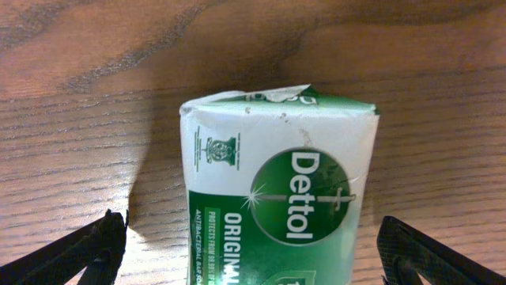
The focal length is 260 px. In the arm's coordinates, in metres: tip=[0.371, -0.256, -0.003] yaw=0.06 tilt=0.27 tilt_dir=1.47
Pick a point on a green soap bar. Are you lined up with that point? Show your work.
Green soap bar: pixel (281, 207)
Going straight down, the gripper lands at: (250, 235)
Offset right in the picture ≈ 0.008 m
Offset up in the picture ≈ 0.021 m
Picture right, in the arm's axes = (cos(yaw), sin(yaw)) = (cos(0.06), sin(0.06)) = (0.998, 0.060)
Picture up, in the arm's axes = (-sin(yaw), cos(yaw)) = (-0.060, 0.998)
Move = offset right * picture right + offset up * picture up = 0.008 * (0.998, 0.060) + 0.021 * (-0.060, 0.998) = (0.007, 0.021) m
Target = tip + move = (0.371, -0.256) + (0.007, 0.021) = (0.378, -0.235) m
Length of the move = sqrt(0.007^2 + 0.021^2) = 0.022 m
Lined up (within 0.02 m)? 0.022 >= 0.02, so no
